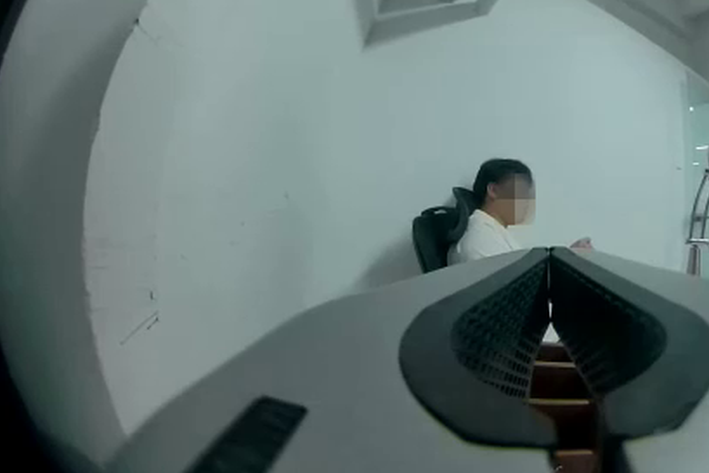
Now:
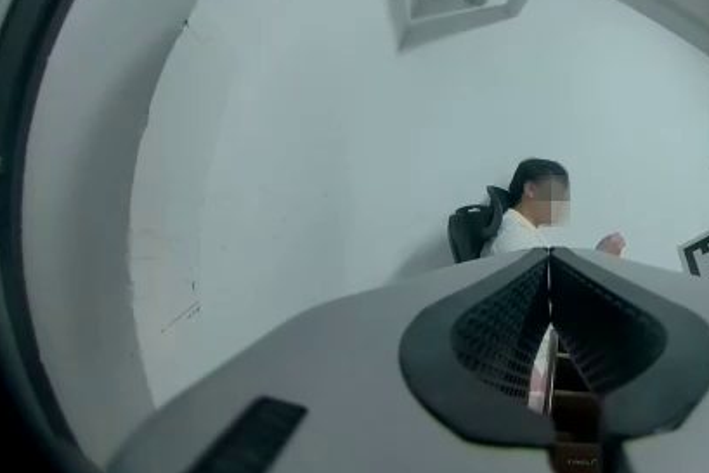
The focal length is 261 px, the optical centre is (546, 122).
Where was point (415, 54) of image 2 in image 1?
[380, 51]
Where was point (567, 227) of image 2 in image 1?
[534, 226]
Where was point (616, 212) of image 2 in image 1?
[580, 212]
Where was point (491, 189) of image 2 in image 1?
[457, 190]
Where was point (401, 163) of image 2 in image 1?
[364, 164]
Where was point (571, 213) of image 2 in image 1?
[536, 212]
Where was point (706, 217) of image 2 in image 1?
[672, 216]
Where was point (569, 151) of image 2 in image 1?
[537, 152]
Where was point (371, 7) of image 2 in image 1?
[335, 2]
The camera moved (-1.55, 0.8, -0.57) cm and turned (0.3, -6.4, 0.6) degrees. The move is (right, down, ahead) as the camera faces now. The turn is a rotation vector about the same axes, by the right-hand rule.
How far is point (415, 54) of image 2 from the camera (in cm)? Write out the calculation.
Match in image 1: (380, 51)
Lens distortion: too large to triangulate
Depth ≈ 115.3 cm
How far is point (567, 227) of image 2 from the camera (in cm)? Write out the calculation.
Match in image 1: (534, 226)
Lens distortion: small
Without the rotation = (534, 226) rotated by (-0.3, 6.4, -0.6) degrees = (564, 228)
Disparity in x = 564 - 567 = -3 px, too small to triangulate
Depth ≈ 130.4 cm
